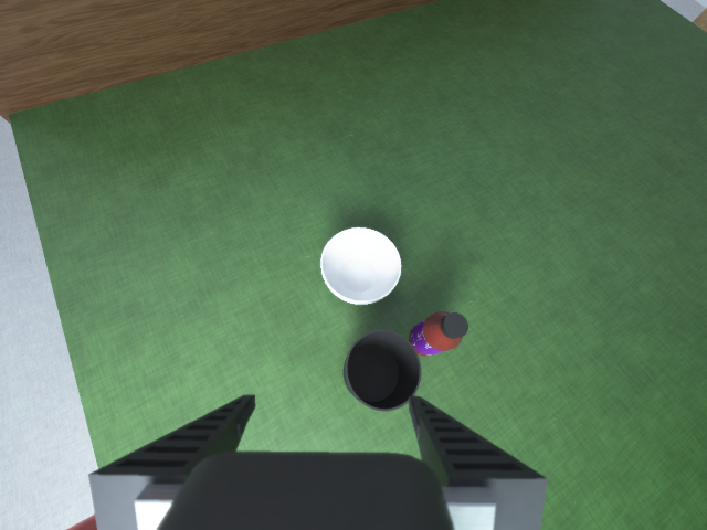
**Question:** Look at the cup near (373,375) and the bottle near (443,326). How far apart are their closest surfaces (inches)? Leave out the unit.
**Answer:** 1.1

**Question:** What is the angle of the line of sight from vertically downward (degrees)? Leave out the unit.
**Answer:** 23

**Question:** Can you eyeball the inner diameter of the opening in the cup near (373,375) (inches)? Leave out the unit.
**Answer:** 3.4

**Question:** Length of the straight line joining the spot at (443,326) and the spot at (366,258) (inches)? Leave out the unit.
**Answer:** 7.6

